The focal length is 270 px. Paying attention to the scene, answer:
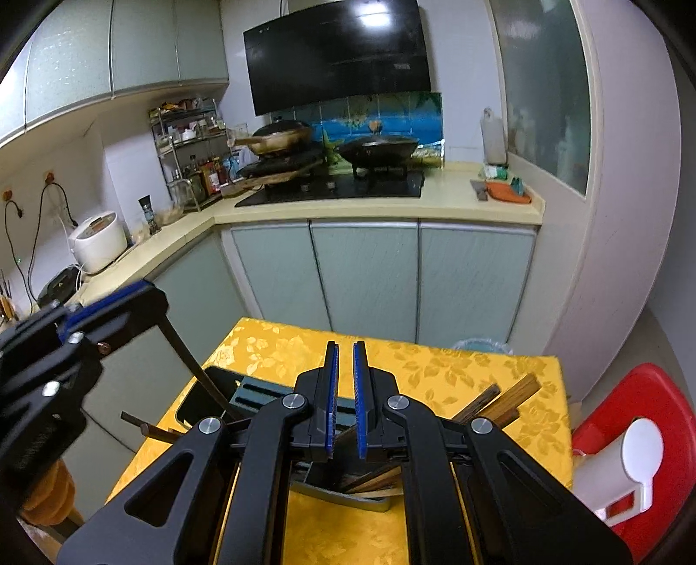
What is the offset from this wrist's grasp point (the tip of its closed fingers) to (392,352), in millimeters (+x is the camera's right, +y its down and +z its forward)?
(79, 79, 313)

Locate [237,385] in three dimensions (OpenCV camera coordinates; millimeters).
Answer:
(-115, 107, 254)

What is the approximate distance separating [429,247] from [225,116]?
1376mm

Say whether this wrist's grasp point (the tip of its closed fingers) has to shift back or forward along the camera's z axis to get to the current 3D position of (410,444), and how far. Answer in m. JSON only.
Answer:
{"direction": "back", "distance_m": 0.068}

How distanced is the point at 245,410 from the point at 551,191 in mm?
817

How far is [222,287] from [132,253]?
44.3 cm

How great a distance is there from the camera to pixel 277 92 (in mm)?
990

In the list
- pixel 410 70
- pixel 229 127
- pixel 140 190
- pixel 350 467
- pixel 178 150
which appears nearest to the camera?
pixel 350 467

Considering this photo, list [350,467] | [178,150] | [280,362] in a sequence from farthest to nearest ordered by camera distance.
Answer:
[178,150] > [280,362] > [350,467]

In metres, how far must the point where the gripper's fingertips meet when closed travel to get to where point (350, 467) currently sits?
0.188

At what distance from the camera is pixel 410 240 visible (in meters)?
0.810

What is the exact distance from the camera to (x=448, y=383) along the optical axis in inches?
14.67

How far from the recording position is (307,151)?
1056 mm

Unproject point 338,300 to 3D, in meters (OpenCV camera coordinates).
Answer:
(-0.028, 0.059, 1.044)

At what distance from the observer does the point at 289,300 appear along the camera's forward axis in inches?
44.52

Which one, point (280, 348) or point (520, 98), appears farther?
point (520, 98)

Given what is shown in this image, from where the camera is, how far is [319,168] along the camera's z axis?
4.201 feet

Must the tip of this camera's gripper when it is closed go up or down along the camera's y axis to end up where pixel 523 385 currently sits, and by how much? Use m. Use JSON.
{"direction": "down", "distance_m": 0.021}

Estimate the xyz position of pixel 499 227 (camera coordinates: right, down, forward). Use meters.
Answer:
(0.458, -0.173, 0.692)

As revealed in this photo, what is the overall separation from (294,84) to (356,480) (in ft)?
4.447

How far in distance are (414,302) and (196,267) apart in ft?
2.767

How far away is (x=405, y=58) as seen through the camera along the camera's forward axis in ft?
2.546

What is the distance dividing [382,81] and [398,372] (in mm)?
1092

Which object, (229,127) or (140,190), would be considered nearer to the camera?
(140,190)

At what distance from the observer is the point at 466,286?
2.749 ft

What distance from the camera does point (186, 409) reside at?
0.705ft

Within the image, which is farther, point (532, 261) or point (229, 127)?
point (229, 127)
